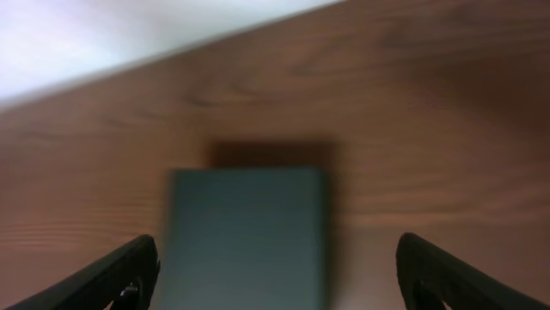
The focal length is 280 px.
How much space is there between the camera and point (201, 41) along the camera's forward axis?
0.505 m

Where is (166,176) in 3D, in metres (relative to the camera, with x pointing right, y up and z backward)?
(-0.173, -0.037, -0.454)

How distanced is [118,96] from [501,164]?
2.013 feet

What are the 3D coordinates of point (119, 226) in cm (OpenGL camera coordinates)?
(-25.3, -11.9, -45.7)

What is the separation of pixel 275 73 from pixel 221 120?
11.4 centimetres

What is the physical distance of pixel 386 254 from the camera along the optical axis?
1.107 feet

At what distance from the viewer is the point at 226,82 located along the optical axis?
0.466m

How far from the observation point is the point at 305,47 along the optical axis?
1.442ft

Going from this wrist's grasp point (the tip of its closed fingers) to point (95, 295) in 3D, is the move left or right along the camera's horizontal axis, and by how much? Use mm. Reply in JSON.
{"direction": "left", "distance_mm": 43}

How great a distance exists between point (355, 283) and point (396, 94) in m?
0.253

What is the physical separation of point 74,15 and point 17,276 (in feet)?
1.529

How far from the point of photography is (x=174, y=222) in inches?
13.35

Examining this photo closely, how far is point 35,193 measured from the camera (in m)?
0.529

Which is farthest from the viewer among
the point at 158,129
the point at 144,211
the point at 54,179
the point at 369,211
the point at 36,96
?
the point at 36,96

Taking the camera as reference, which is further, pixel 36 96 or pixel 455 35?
pixel 36 96

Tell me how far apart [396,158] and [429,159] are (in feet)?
0.125

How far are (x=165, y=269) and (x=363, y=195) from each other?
0.261m

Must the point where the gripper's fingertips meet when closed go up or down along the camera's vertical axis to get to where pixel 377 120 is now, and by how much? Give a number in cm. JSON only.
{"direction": "up", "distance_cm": 8.0}

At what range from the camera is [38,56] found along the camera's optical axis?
0.546m

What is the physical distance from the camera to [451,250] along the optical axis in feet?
1.048

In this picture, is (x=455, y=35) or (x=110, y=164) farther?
(x=110, y=164)

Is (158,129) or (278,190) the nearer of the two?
(278,190)

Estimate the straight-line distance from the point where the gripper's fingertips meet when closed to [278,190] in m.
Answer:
0.217

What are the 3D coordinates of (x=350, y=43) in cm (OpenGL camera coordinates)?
(11.7, 16.6, -41.9)

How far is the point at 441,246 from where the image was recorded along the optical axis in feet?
1.060

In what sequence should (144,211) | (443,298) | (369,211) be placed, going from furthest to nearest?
(144,211)
(369,211)
(443,298)

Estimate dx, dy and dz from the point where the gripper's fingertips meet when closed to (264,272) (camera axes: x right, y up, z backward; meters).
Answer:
(-0.009, -0.091, -0.200)
